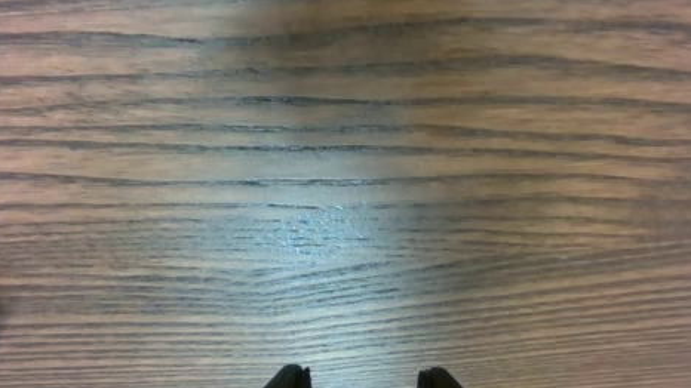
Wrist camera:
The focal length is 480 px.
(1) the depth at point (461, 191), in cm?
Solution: Point (461, 191) sits about 12.7 cm away.
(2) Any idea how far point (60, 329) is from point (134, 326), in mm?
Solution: Around 24 mm, point to point.
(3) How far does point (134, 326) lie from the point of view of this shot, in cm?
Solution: It's roughly 15.3 cm from the lens.
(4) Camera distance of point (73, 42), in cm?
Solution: Looks like 10.7 cm.
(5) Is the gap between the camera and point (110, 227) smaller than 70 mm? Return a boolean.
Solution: False
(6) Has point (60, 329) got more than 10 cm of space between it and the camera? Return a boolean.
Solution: True
